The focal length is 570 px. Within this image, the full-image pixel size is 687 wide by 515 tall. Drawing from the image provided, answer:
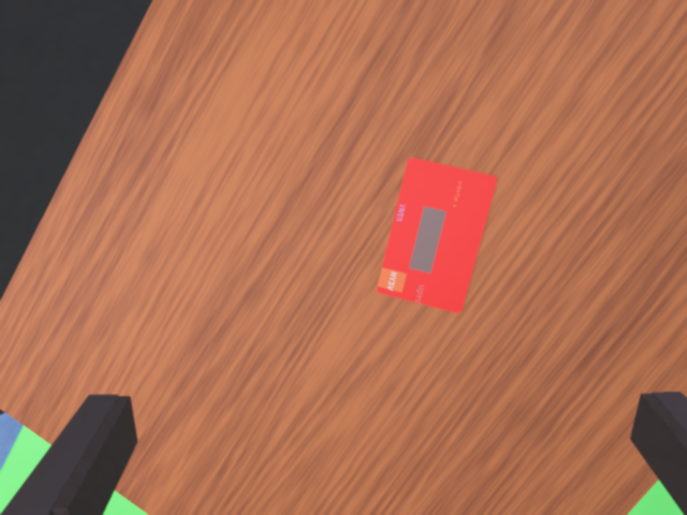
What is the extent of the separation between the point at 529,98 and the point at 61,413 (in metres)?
0.380

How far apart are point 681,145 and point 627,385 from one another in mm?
143

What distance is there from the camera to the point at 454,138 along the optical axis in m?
0.337

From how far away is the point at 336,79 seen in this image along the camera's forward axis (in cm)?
34.3

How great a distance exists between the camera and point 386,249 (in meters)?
0.353

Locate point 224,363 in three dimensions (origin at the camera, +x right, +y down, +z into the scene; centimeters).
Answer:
(-8.0, 7.1, 38.4)

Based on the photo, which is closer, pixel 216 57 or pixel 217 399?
pixel 216 57

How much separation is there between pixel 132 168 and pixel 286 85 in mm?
116

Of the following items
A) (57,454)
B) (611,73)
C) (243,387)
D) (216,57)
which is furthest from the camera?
(243,387)

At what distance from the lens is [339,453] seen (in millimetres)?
380

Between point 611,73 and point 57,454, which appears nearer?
point 57,454

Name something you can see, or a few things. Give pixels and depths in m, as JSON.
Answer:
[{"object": "card", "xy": [436, 234], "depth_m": 0.346}]

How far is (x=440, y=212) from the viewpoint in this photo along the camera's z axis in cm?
34.4

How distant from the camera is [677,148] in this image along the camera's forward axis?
1.044 ft

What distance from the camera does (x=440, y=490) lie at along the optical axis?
37.2cm

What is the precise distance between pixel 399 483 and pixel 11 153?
0.673 meters

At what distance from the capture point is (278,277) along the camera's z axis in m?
0.368

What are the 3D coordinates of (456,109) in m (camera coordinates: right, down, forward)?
(0.066, -0.087, 0.334)
